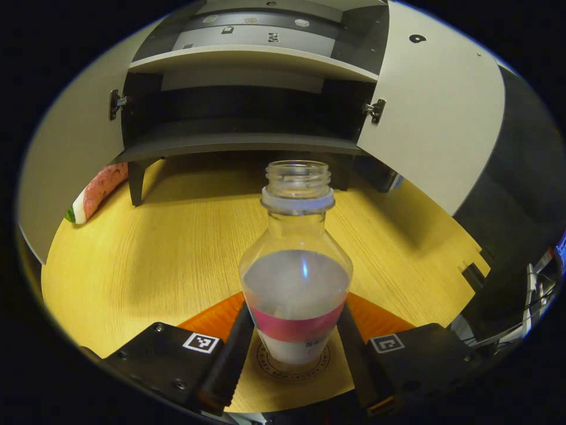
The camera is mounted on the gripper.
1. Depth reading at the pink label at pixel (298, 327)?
0.08 metres
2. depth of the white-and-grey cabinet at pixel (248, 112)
0.43 metres
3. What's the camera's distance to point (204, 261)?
0.21 metres
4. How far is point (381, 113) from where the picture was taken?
0.25 metres
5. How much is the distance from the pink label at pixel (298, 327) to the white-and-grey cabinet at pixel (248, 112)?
0.51 metres
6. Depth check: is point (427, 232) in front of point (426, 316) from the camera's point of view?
nope
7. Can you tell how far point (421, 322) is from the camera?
0.16 metres
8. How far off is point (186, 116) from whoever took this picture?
0.37 metres
